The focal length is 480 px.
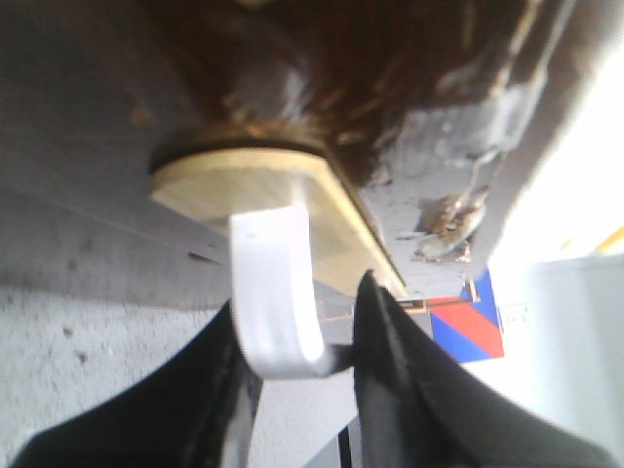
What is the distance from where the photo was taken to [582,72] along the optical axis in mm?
67

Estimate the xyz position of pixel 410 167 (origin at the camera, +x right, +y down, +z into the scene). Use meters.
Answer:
(0.018, -0.008, 0.086)

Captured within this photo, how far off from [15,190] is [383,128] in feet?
0.217

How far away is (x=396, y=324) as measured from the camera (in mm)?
92

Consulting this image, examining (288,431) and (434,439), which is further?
(288,431)

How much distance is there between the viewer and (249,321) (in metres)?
0.080

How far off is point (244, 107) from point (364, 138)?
20mm

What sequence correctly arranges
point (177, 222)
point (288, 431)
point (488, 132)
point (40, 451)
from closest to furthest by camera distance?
1. point (40, 451)
2. point (488, 132)
3. point (177, 222)
4. point (288, 431)

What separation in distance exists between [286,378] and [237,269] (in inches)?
0.82

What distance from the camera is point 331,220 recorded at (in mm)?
95

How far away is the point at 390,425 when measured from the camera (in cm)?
8.3

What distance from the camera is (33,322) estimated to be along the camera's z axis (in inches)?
8.57

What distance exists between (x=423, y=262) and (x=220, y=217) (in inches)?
4.83

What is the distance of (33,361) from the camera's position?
215 millimetres

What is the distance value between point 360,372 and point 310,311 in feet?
0.108

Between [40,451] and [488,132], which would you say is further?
[488,132]

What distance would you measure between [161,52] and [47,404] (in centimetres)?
22.3

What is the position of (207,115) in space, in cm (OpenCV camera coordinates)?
(-1.4, -1.3, 6.3)

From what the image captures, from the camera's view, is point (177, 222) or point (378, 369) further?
point (177, 222)

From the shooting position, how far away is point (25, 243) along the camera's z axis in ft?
0.409

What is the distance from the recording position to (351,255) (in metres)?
0.128

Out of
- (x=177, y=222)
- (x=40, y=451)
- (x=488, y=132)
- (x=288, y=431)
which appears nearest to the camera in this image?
(x=40, y=451)

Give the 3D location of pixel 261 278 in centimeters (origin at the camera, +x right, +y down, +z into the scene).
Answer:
(-0.9, 1.1, 8.1)
